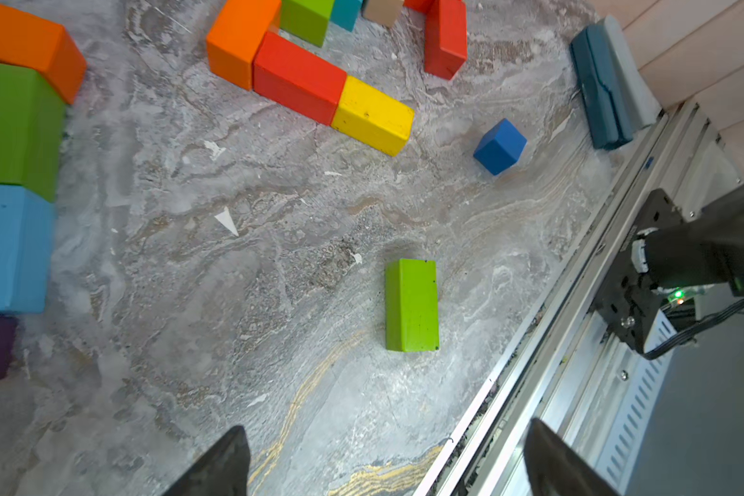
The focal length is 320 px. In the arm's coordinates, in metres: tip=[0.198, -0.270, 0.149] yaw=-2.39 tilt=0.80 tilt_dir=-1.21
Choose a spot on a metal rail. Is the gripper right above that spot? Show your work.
Metal rail: pixel (558, 357)
Where the gripper would land: (314, 382)
Error right in the image ≈ 0.225 m
Error up in the image ≈ 0.011 m
Image right, in the arm's axes = (cos(yaw), sin(yaw)) = (cos(-2.39), sin(-2.39)) = (-0.731, -0.683)
Image up, in the arm's axes = (-sin(yaw), cos(yaw)) = (0.683, -0.731)
Move = error right · image right + error up · image up = 0.225 · (-0.731, -0.683) + 0.011 · (0.683, -0.731) = (-0.157, -0.162) m
Target = tip + move = (0.198, -0.270) + (-0.157, -0.162) = (0.041, -0.432) m
Length of the move = √((-0.157)² + (-0.162)²) = 0.226 m
Lined up (within 0.02 m)? 0.226 ≥ 0.02, so no
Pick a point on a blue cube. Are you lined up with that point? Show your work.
Blue cube: pixel (499, 146)
Where the gripper would land: (314, 382)
Error right in the image ≈ 0.148 m
Error up in the image ≈ 0.182 m
Image right, in the arm's axes = (cos(yaw), sin(yaw)) = (cos(-2.39), sin(-2.39)) = (-0.731, -0.683)
Image up, in the arm's axes = (-sin(yaw), cos(yaw)) = (0.683, -0.731)
Move = error right · image right + error up · image up = 0.148 · (-0.731, -0.683) + 0.182 · (0.683, -0.731) = (0.016, -0.234) m
Target = tip + move = (0.198, -0.270) + (0.016, -0.234) = (0.214, -0.504) m
Length of the move = √(0.016² + (-0.234)²) = 0.235 m
Lined up (within 0.02 m)? 0.235 ≥ 0.02, so no
